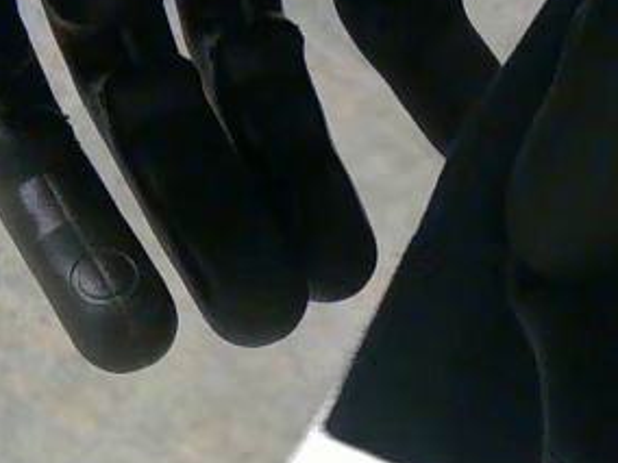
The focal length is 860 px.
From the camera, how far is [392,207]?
25.38 inches

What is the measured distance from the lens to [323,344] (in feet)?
2.07

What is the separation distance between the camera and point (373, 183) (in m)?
0.64

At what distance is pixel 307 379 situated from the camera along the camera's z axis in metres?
0.63

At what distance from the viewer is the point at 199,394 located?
60.9 centimetres

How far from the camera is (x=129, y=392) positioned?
1.962 ft

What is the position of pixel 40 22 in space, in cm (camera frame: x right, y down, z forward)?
(-17.4, -13.4, 58.7)

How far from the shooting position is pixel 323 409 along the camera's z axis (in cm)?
62.9

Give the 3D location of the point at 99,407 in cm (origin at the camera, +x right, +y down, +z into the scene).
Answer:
(-14.7, 12.4, 59.3)

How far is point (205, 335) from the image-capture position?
2.007 ft

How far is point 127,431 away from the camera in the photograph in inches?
23.51
